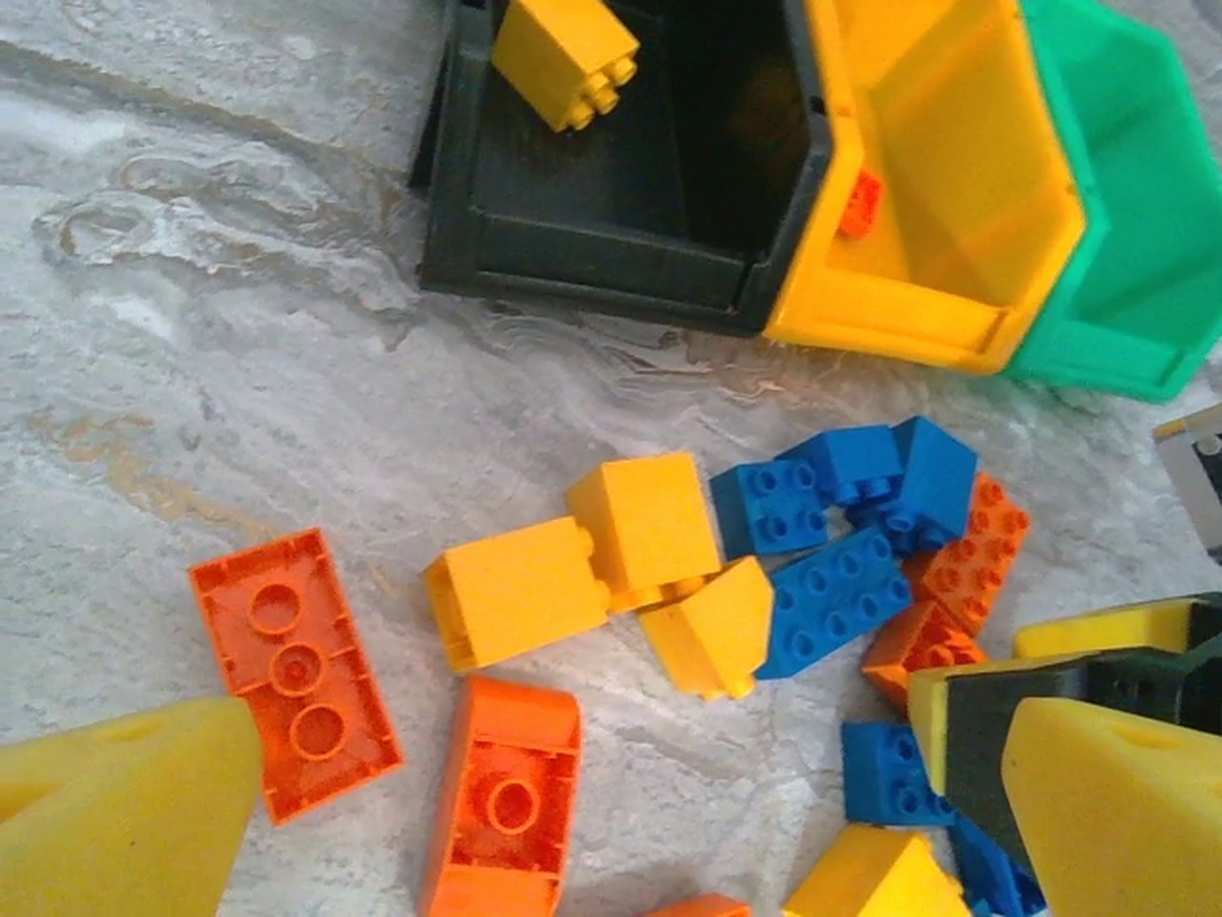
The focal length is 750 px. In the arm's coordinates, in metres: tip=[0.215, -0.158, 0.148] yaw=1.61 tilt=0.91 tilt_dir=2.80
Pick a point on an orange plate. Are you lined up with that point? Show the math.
Orange plate: pixel (296, 669)
Going straight down, the gripper lands at: (421, 748)
Gap right in the picture ≈ -0.035 m
Gap up in the picture ≈ 0.017 m
Picture right, in the arm's axes = (cos(yaw), sin(yaw)) = (cos(1.61), sin(1.61)) = (-0.039, 0.999)
Picture up, in the arm's axes = (-sin(yaw), cos(yaw)) = (-0.999, -0.039)
Move = gap right · picture right + gap up · picture up = -0.035 · (-0.039, 0.999) + 0.017 · (-0.999, -0.039) = (-0.016, -0.036) m
Goal = tip + move = (0.215, -0.158) + (-0.016, -0.036) = (0.199, -0.194) m
Distance to move = √((-0.016)² + (-0.036)²) = 0.039 m
Lined up (within 0.02 m)? 0.039 ≥ 0.02, so no
